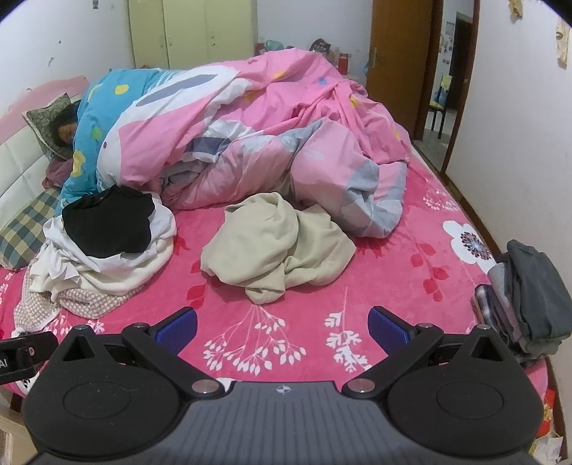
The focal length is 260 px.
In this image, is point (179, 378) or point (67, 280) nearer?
point (179, 378)

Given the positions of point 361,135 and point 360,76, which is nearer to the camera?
point 361,135

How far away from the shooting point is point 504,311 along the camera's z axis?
1.392ft

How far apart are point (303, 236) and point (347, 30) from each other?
2.40 metres

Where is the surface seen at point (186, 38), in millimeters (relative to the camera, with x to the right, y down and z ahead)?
(-773, -1636, 1516)

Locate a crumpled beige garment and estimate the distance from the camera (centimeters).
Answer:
(278, 243), 59.8 centimeters

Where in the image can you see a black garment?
(106, 225)

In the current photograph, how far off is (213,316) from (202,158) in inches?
17.86

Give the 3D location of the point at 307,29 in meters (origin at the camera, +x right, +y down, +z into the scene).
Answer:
(0.225, -2.015, 1.859)

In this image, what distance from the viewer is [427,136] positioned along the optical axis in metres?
2.98

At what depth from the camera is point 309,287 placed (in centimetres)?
63.2

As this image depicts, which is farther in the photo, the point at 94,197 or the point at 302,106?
the point at 302,106

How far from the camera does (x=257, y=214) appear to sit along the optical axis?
645 mm

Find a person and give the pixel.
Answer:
(65, 130)

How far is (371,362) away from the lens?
0.48 m

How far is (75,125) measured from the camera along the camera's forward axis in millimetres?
791

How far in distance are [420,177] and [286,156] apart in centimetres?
69.9

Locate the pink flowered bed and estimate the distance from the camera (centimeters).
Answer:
(393, 278), 64.6 centimeters

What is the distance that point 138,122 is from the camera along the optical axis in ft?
2.02

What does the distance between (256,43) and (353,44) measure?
0.93 metres

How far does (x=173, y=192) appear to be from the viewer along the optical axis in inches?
31.78
